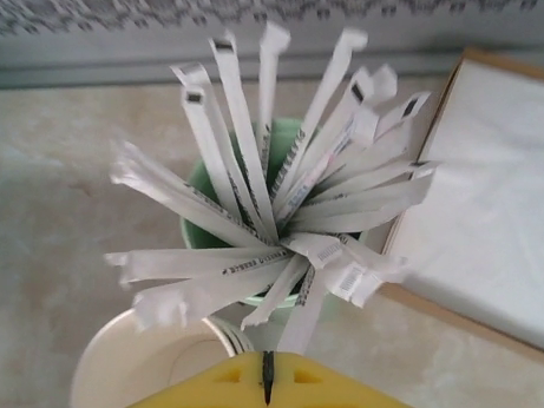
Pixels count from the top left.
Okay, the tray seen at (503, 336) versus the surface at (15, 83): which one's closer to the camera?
tray seen at (503, 336)

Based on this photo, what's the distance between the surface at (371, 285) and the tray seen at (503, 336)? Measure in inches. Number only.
7.5

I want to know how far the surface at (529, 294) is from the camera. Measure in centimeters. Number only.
32.4

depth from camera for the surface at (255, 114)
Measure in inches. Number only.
17.7

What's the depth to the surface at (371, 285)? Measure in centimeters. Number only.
17.8

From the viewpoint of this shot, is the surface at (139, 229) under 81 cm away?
yes

